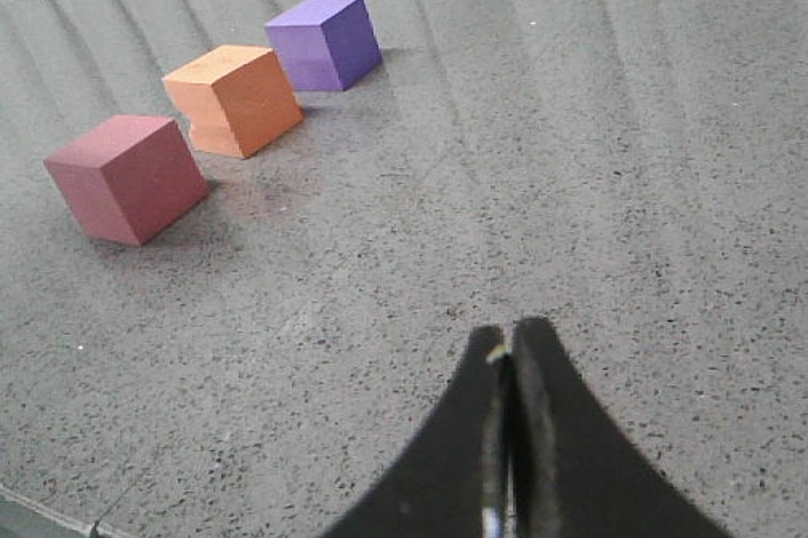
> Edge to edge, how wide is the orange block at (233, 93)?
7.5 cm
